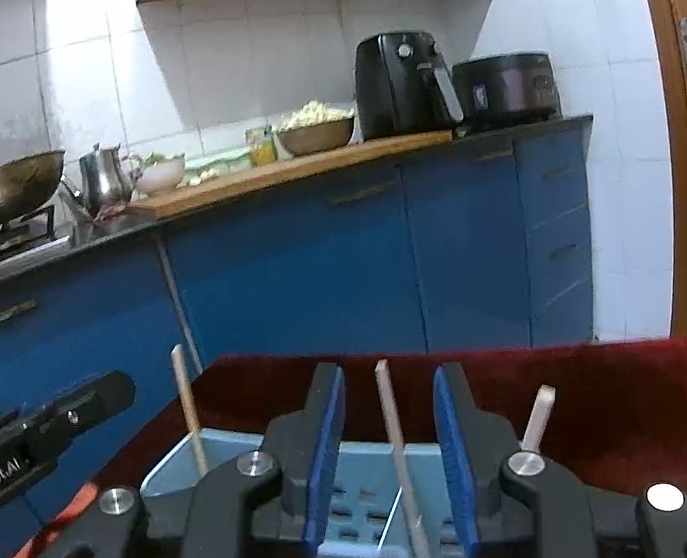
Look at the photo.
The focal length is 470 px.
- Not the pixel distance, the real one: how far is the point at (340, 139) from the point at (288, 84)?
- Approximately 36.8 cm.
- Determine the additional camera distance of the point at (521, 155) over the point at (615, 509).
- Approximately 101.8 cm.
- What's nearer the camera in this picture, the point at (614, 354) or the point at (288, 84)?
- The point at (614, 354).
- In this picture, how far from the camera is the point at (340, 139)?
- Approximately 101.3 cm.
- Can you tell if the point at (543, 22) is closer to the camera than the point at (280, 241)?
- No.
